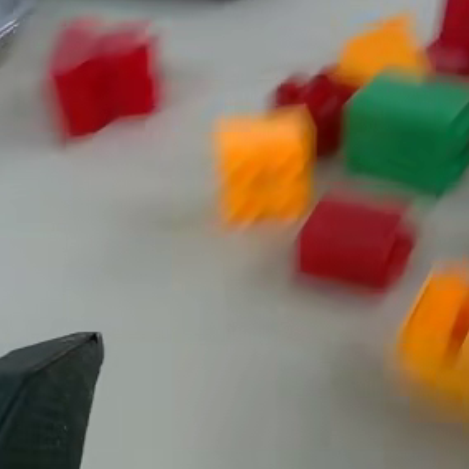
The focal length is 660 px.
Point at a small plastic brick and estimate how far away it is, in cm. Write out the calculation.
Location: (355, 241)
Edges: (303, 229), (410, 251)
Span in pixels = sqrt((410 - 303)^2 + (251 - 229)^2) = 109 px
Actual span ≈ 3.4 cm
Distance = focal length * actual span / span in pixels = 660 * 3.4 / 109 = 20.6 cm
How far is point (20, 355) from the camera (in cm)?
8.5
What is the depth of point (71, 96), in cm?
27.5
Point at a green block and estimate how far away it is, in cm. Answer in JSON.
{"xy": [412, 127], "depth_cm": 23.1}
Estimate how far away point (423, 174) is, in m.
0.24
